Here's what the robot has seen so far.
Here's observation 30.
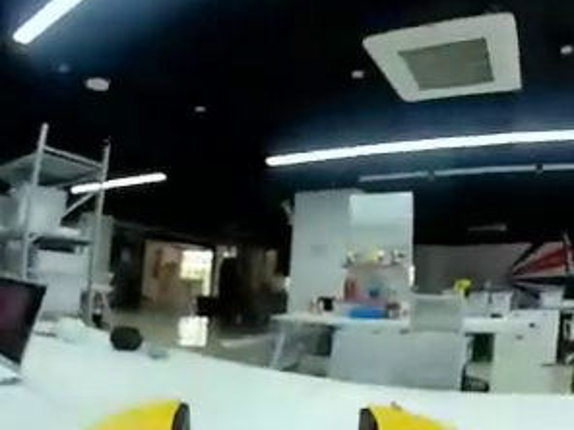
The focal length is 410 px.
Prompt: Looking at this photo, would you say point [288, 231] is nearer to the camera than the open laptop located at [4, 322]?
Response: No.

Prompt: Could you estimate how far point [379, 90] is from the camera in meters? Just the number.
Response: 3.10

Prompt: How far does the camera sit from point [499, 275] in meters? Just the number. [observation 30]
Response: 4.80

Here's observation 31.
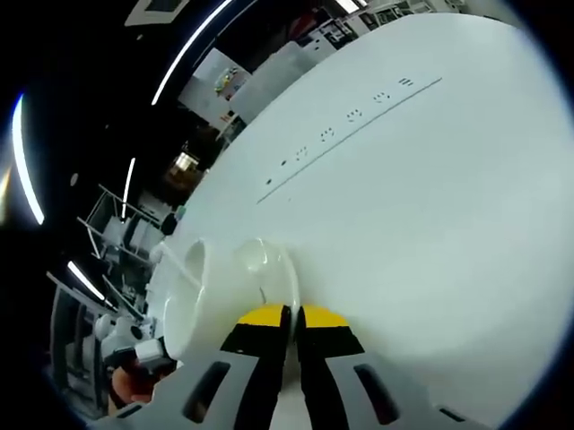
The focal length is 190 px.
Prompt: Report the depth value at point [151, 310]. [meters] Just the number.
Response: 0.60

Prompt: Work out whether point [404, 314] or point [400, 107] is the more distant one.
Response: point [400, 107]

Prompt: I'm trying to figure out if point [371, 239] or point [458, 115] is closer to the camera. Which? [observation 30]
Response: point [458, 115]

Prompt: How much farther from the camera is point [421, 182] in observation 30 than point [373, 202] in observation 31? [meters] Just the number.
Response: 5.16

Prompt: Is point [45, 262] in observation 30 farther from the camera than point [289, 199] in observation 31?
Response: Yes.

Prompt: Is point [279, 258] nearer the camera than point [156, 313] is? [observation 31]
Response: Yes.

